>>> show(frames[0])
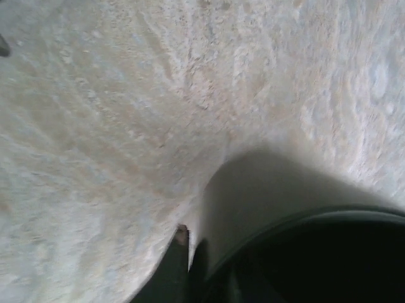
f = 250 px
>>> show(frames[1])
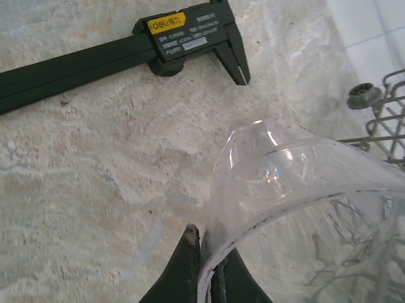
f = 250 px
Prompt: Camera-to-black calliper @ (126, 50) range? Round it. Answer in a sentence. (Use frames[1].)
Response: It's about 14 cm away.

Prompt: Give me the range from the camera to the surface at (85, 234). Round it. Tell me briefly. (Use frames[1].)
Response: Roughly 12 cm.

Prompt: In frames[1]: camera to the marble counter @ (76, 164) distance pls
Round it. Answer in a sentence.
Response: That's 13 cm.

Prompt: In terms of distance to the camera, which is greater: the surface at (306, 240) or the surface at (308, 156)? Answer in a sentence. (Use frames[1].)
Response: The surface at (306, 240) is further away.

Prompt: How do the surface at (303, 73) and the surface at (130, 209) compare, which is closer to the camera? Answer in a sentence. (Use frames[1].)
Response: The surface at (130, 209) is in front.

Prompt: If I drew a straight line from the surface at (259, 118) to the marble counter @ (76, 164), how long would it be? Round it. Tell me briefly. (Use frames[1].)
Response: Looks like 15 cm.

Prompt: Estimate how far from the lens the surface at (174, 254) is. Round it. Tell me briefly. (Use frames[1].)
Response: 7 cm or so.

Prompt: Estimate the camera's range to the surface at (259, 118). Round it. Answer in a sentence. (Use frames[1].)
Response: That's 21 cm.

